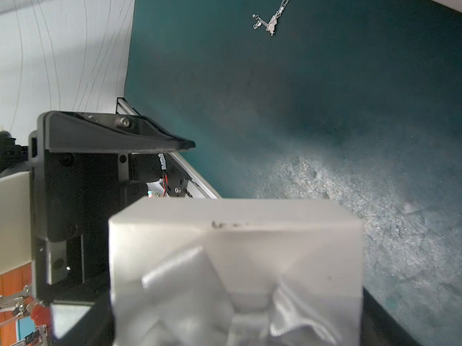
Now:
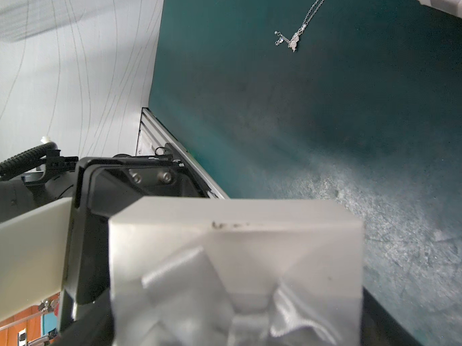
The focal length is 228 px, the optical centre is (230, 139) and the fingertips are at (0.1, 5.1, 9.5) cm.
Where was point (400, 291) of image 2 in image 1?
[374, 263]
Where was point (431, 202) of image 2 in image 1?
[401, 177]
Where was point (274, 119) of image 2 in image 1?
[253, 104]
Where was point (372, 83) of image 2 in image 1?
[347, 65]
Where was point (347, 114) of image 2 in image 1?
[324, 96]
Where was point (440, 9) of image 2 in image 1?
out of view
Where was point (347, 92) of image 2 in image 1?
[324, 75]
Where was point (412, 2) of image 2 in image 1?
out of view
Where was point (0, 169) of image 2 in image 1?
out of view
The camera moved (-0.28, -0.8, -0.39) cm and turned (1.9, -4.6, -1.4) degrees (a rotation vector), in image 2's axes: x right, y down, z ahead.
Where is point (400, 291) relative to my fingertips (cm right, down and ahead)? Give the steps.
Same point in image 1: (374, 263)
Lens distortion: small
Corrected for the turn = (374, 263) rotated by (-1.9, 4.6, 1.4) degrees = (401, 284)
Disparity in y = 284 - 291 = -7 px, too small to triangulate
Estimated depth ≈ 21.6 cm
Right of the camera ≈ 16.1 cm
Down from the camera ≈ 13.5 cm
Offset = (right, down, depth) - fingertips = (16.1, 13.5, 21.6) - (0.1, 5.1, 9.5) = (16.0, 8.4, 12.1) cm
If I closed now, would that point be between the fingertips? no
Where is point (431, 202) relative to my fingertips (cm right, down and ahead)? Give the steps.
Same point in image 1: (401, 177)
Lens distortion: small, but non-square pixels can throw off triangulation
Estimated depth ≈ 19.9 cm
Right of the camera ≈ 17.5 cm
Down from the camera ≈ 5.1 cm
Offset = (right, down, depth) - fingertips = (17.5, 5.1, 19.9) - (0.1, 5.1, 9.5) = (17.4, 0.0, 10.4) cm
If I closed now, would that point be between the fingertips? no
